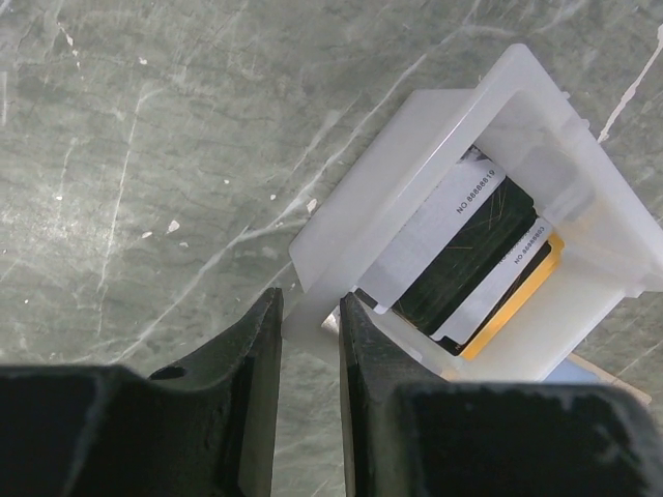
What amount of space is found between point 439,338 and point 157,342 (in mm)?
155

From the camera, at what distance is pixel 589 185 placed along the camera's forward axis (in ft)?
0.532

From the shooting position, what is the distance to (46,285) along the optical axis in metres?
0.189

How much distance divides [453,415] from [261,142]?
17.4cm

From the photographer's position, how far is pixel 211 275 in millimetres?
206

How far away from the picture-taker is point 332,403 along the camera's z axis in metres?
0.255

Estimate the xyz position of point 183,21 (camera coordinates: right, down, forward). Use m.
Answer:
(-0.060, -0.094, 0.164)

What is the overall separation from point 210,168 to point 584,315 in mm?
212

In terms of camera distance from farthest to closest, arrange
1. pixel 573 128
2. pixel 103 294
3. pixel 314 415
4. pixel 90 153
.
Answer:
pixel 314 415 > pixel 103 294 > pixel 90 153 > pixel 573 128

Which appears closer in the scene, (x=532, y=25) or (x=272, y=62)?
(x=272, y=62)

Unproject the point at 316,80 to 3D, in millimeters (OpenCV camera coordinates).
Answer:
(-6, -78, 184)

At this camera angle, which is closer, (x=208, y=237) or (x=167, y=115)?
(x=167, y=115)

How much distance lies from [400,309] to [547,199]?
9.1 cm

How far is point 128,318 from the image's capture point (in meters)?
0.204

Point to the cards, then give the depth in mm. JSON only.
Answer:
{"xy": [476, 259], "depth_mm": 215}

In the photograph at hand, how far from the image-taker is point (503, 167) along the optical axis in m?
0.193

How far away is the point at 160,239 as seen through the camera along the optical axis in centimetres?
19.4

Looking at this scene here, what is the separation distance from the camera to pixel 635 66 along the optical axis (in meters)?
0.220
